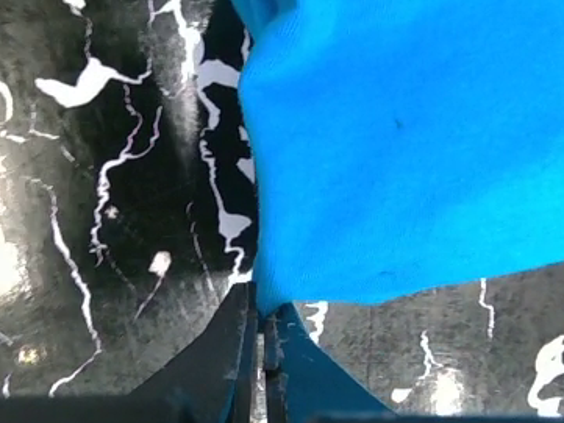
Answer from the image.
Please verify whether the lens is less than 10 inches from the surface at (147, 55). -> yes
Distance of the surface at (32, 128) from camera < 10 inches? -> yes
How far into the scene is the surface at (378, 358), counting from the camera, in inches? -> 7.3
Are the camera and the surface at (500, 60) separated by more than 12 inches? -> no
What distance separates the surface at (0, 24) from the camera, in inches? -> 5.0
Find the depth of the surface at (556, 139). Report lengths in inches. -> 5.3
